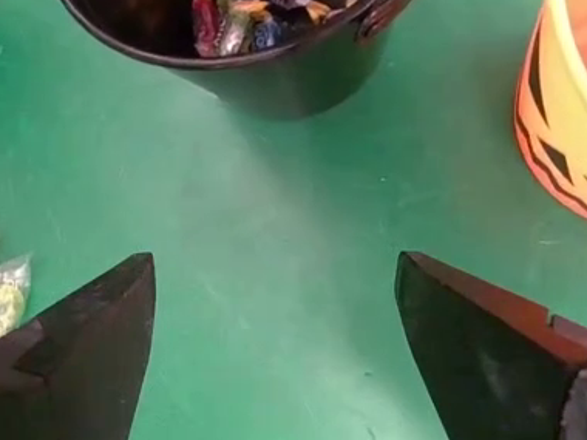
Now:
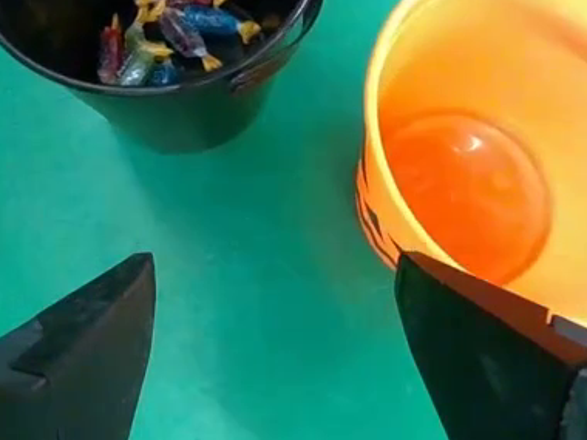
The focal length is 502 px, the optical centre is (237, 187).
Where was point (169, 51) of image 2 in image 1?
[263, 5]
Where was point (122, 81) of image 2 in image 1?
[222, 50]
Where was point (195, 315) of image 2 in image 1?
[345, 294]
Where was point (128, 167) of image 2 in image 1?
[246, 143]
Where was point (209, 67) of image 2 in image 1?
[316, 15]
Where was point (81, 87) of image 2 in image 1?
[189, 66]
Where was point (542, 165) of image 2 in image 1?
out of view
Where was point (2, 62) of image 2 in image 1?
[100, 57]
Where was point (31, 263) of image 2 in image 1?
[165, 258]
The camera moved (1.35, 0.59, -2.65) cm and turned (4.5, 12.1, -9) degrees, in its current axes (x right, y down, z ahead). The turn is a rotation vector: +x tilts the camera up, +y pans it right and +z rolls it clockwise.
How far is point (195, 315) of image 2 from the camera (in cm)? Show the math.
Same point in image 1: (345, 294)
Lens distortion: small
Without the rotation = (345, 294) rotated by (-4.5, -12.1, 9) degrees = (218, 341)
Disparity in y = 341 - 315 = 26 px
Pixels from centre = 341 - 187 = 154 px
Depth = (focal length × move down - pixels from centre × move ahead) / disparity = (502 × 0.59 - 154 × (-2.65)) / 26 = (296.18 - (-408.1)) / 26 = 704.28 / 26 = 27.1 cm
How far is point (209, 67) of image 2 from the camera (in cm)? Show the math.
Same point in image 1: (316, 15)
Lens distortion: small
Without the rotation = (316, 15) rotated by (-4.5, -12.1, 9) degrees = (231, 66)
Disparity in x = 231 - 209 = 22 px
Pixels from centre = 231 - 237 = -6 px
Depth = (focal length × move right - pixels from centre × move ahead) / disparity = (502 × 1.35 - (-6) × (-2.65)) / 22 = (677.7 - 15.9) / 22 = 661.8 / 22 = 30.1 cm
